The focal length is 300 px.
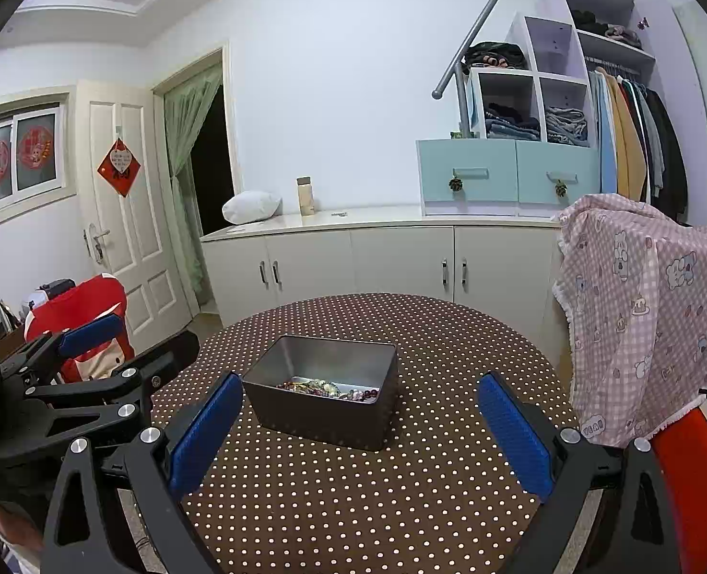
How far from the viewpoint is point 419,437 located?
0.860 ft

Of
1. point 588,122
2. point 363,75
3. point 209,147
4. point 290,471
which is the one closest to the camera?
point 290,471

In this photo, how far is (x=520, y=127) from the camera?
0.856m

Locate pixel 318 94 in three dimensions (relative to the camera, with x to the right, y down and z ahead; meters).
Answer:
(-0.193, -1.034, 1.340)

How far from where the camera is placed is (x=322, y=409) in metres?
0.249

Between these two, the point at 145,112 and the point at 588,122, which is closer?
the point at 588,122

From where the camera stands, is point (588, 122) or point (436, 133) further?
point (436, 133)

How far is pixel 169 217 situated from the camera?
78.85 inches

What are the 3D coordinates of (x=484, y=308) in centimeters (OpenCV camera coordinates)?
(49.4, 8.1, 104.1)

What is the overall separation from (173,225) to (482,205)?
7.228 feet

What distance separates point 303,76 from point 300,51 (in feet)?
0.602

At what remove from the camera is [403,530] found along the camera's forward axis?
17.1cm

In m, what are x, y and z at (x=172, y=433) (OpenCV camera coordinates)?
(-0.054, 0.043, 0.068)

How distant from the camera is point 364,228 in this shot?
1070 millimetres

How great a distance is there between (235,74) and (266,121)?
1.500 ft

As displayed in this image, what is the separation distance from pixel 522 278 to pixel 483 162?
0.445 meters

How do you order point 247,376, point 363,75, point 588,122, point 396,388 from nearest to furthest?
point 247,376
point 396,388
point 588,122
point 363,75

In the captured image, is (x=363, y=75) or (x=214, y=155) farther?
(x=214, y=155)

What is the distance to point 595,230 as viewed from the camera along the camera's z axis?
69.8 cm

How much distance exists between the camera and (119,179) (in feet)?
4.641

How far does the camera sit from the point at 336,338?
0.464 metres

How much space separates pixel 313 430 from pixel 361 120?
146.0 centimetres

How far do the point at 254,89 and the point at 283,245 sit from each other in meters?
1.078
